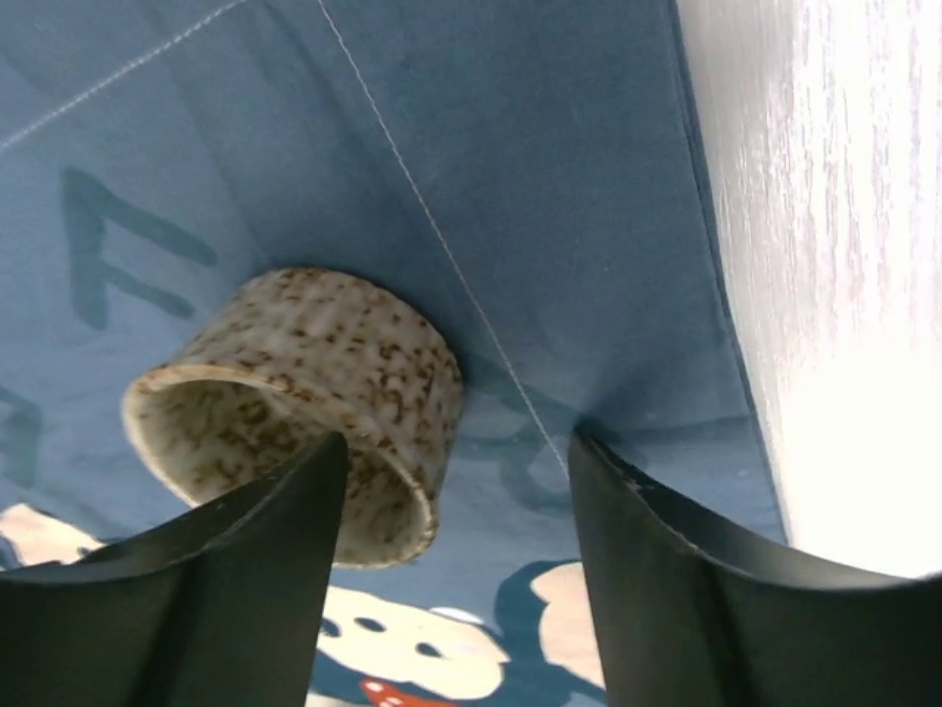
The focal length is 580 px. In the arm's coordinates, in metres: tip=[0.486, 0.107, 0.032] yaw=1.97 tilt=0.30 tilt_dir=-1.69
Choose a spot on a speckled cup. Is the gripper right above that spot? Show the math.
Speckled cup: at (312, 352)
Going straight down, the gripper lands at: (456, 436)
Offset right in the image: about -0.022 m
Offset up in the image: about 0.041 m
Image right, in the arm's axes = (cos(yaw), sin(yaw)) = (cos(1.97), sin(1.97)) = (-0.389, 0.921)
Image up, in the arm's axes = (-sin(yaw), cos(yaw)) = (-0.921, -0.389)
Move = offset right * image right + offset up * image up = -0.022 * (-0.389, 0.921) + 0.041 * (-0.921, -0.389) = (-0.029, -0.036) m
Target = tip + move = (0.486, 0.107) + (-0.029, -0.036) = (0.457, 0.071) m
Length of the move = sqrt((-0.029)^2 + (-0.036)^2) = 0.046 m
Lined up (within 0.02 m)? 0.046 >= 0.02, so no
